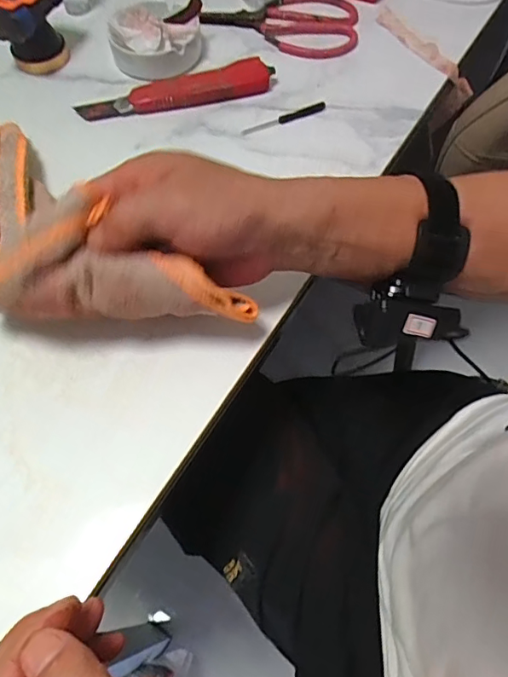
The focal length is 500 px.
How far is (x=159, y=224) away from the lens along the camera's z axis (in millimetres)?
269

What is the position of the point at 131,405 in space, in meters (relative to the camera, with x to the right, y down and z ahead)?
(-0.081, 0.044, 0.331)

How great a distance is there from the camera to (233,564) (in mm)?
454

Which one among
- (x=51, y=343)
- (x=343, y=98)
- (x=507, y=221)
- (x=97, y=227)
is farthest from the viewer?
(x=343, y=98)

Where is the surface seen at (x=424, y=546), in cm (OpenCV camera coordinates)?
(11.8, 14.4, 34.6)

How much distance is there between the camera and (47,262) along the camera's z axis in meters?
0.273

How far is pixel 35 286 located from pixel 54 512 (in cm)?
13.4

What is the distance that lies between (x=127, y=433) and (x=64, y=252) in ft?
0.398

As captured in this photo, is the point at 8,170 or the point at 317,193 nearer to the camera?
the point at 317,193

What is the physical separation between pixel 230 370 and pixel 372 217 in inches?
5.35

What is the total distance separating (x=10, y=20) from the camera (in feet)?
1.399

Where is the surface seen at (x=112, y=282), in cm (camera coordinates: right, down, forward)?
(-8.1, -3.2, 28.5)

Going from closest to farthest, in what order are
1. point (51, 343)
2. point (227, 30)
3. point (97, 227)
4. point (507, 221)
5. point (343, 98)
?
point (97, 227)
point (507, 221)
point (51, 343)
point (343, 98)
point (227, 30)

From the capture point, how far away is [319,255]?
1.015 feet

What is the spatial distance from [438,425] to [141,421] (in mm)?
307

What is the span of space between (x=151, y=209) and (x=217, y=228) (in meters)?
0.037

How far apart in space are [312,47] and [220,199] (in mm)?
317

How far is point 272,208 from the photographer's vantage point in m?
0.278

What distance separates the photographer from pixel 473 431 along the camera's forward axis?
45.7 cm

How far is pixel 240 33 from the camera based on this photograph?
0.500m

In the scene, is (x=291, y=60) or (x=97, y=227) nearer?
(x=97, y=227)

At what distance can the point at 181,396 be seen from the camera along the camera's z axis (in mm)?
337
